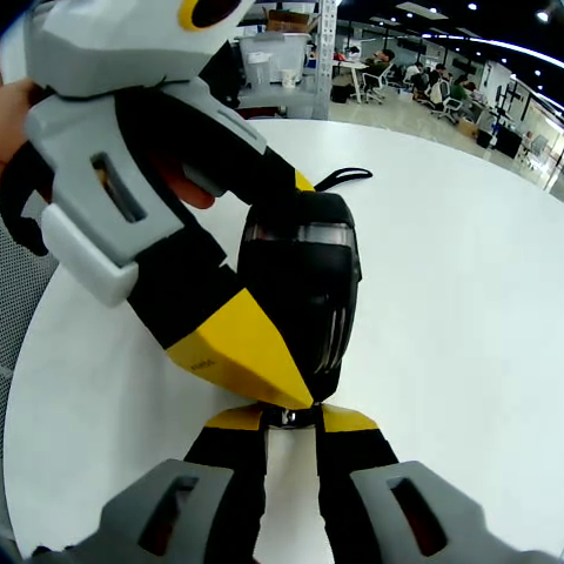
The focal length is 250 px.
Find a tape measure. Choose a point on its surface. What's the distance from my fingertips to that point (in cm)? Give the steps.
Where the fingertips would meet: pixel (293, 402), depth ≈ 12.5 cm
Tape measure: pixel (301, 282), depth ≈ 8.3 cm
Ahead = object depth - fingertip depth = 8.3 - 12.5 = -4.2 cm
Right of the fingertips ≈ 0.1 cm
Down from the fingertips ≈ -6.4 cm
Distance = sqrt(ahead^2 + right^2 + down^2) = sqrt((-4.2)^2 + 0.1^2 + (-6.4)^2) = 7.7 cm
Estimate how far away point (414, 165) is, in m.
0.29
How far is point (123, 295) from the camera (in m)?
0.05
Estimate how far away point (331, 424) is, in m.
0.09
